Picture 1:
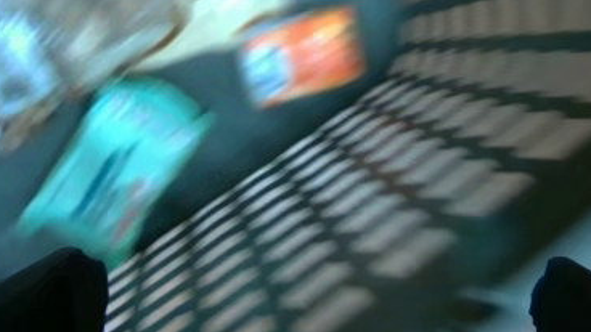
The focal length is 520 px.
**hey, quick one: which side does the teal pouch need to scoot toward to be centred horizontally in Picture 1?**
Right.

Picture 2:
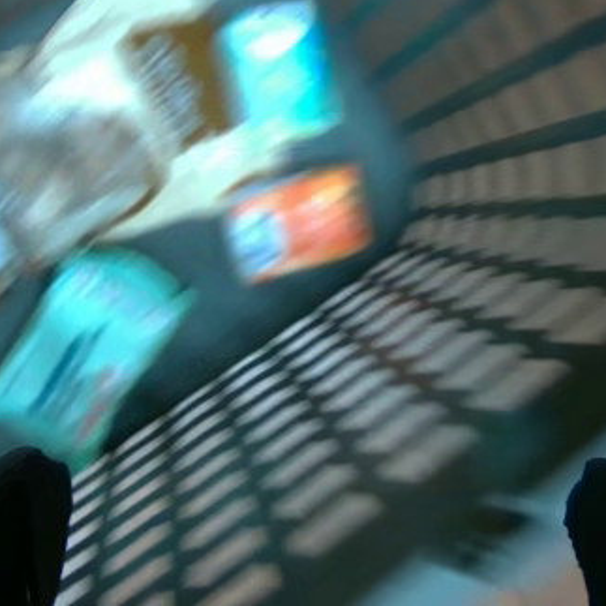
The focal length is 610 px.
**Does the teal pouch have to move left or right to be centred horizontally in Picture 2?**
Right.

